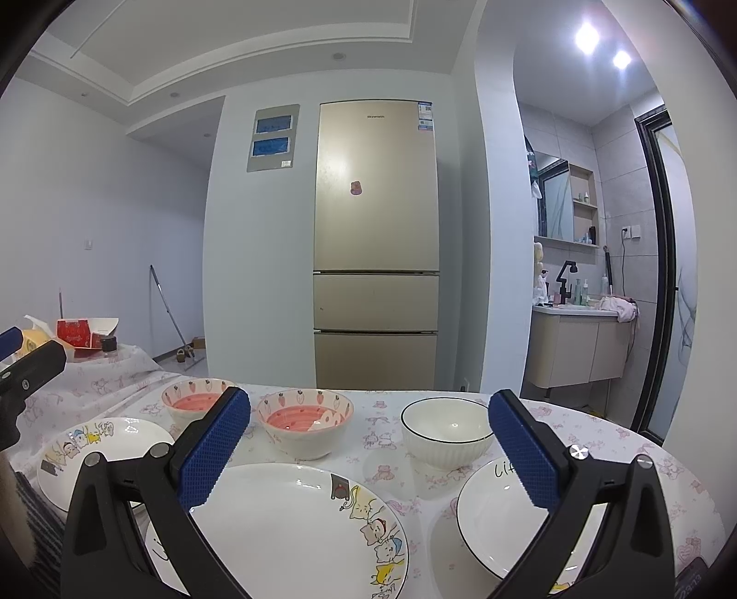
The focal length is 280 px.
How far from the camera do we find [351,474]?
28.6 cm

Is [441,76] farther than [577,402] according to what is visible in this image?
No

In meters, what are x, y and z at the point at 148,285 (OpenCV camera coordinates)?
(-2.307, -0.227, 2.318)

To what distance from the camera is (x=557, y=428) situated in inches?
13.67

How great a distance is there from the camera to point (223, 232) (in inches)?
65.62

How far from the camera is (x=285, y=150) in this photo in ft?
5.200

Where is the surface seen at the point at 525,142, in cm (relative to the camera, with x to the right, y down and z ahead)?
(85.0, -88.5, 115.5)

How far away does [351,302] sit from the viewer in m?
1.162

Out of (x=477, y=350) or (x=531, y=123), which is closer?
(x=477, y=350)

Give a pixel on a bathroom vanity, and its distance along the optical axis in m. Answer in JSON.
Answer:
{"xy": [580, 346], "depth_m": 1.182}

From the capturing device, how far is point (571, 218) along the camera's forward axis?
150.0cm

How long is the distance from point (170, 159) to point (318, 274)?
2825 mm

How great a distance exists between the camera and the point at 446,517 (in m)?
0.213

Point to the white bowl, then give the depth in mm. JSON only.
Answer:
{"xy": [447, 433], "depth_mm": 338}

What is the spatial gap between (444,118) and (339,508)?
2.027m

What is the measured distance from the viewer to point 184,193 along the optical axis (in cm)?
270.8

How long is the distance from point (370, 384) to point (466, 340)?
2.161ft

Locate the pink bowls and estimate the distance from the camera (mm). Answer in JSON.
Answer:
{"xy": [195, 403], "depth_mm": 361}

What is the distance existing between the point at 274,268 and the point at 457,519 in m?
1.687

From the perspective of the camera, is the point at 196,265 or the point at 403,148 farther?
the point at 196,265
